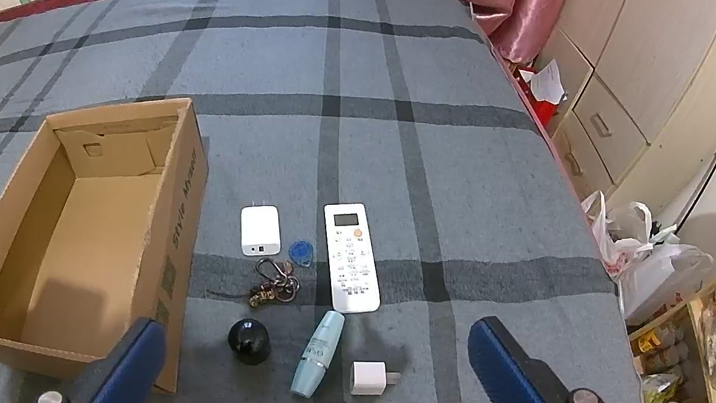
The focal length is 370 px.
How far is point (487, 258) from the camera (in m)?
0.405
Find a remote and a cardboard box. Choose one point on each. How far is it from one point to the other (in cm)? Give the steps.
Remote: at (354, 286), depth ≈ 36.9 cm
Cardboard box: at (85, 245), depth ≈ 39.9 cm
Gap in the image plane ≈ 32.9 cm
Depth gap = 39.9 - 36.9 = 3.0 cm
Distance = sqrt(gap in the image plane^2 + depth gap^2) = sqrt(32.9^2 + 3.0^2) = 33.0 cm
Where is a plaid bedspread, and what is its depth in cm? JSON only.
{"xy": [331, 92], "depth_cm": 58.9}
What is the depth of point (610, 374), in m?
0.304
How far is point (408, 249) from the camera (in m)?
0.413
